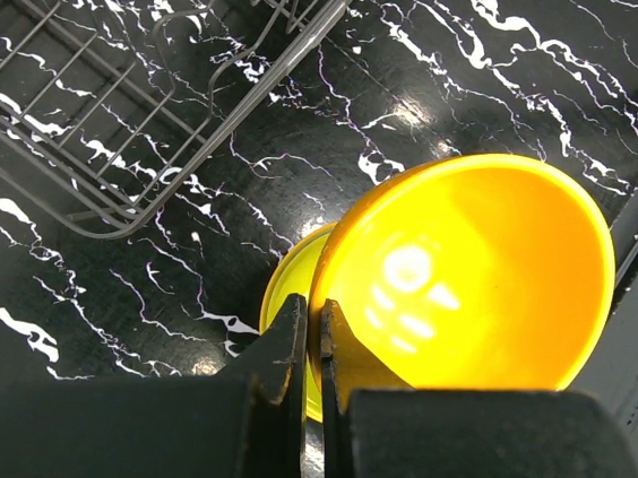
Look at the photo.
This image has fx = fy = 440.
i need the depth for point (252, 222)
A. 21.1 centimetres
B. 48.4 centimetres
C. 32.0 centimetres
C
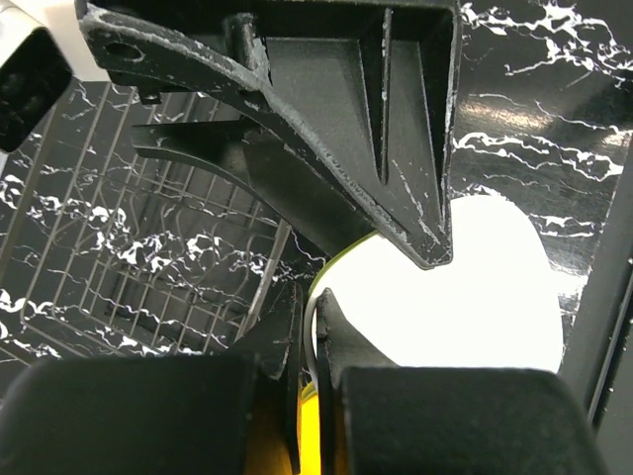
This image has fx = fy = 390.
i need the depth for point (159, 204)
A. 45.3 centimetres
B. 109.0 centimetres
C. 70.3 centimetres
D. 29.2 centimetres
A
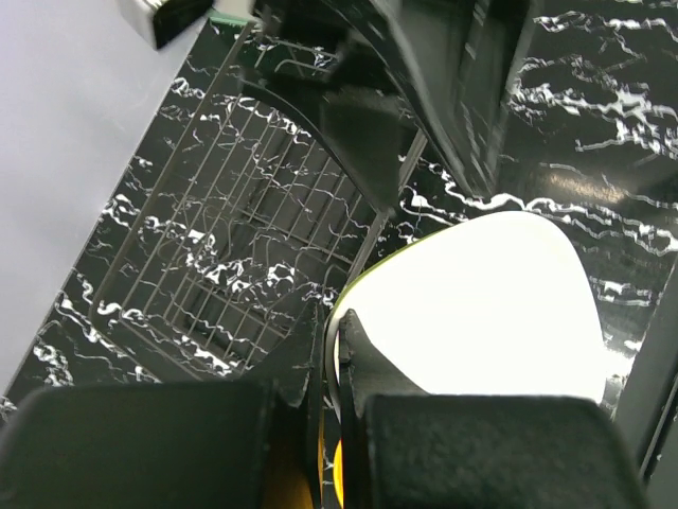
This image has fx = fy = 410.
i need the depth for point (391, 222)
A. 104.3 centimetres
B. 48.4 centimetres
B
